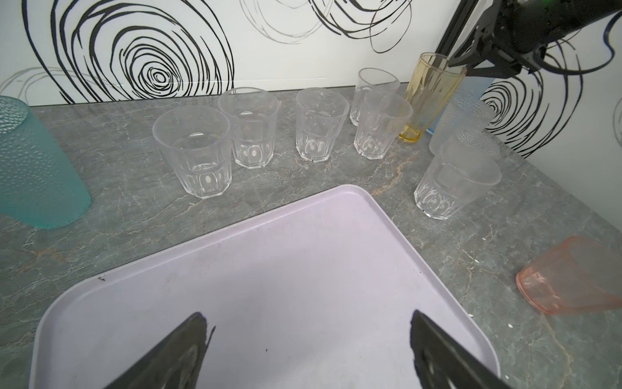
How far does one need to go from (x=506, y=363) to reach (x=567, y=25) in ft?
1.20

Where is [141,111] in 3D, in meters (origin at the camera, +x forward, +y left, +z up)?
(0.399, 0.309, 0.147)

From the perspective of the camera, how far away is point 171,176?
0.32 m

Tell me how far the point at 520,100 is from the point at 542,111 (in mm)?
52

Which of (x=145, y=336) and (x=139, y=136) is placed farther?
(x=139, y=136)

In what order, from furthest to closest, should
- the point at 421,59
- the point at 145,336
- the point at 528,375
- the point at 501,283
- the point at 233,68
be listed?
the point at 233,68 → the point at 421,59 → the point at 501,283 → the point at 528,375 → the point at 145,336

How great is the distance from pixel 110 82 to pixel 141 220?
1.075 ft

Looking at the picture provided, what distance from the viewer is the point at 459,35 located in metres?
0.62

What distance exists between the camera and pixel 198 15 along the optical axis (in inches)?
16.14

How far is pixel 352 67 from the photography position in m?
0.60

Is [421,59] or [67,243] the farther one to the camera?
[421,59]

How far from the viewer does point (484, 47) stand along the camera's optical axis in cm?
30.5

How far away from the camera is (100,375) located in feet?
0.60

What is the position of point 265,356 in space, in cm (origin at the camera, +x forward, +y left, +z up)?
(20.9, 4.3, -14.3)

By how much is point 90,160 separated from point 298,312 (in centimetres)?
36.2

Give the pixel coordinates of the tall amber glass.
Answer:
(428,97)

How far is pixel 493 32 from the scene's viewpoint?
0.28m

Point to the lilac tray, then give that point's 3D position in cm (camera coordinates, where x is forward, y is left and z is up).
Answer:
(303,269), at (26.6, 0.7, -8.2)

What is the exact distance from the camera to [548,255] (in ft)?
0.87
